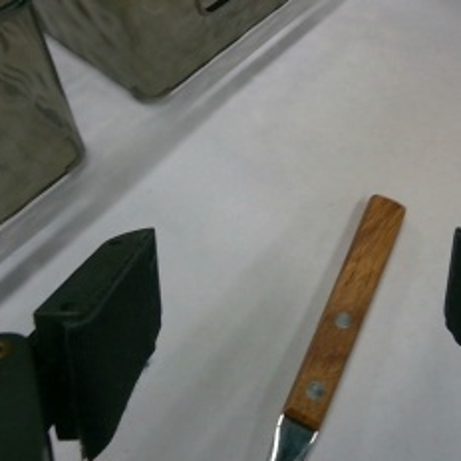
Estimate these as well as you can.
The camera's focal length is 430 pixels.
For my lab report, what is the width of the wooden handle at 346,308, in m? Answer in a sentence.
To grasp the wooden handle at 346,308, the gripper must open about 0.014 m.
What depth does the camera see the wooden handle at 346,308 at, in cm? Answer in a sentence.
In this image, the depth of the wooden handle at 346,308 is roughly 15.7 cm.
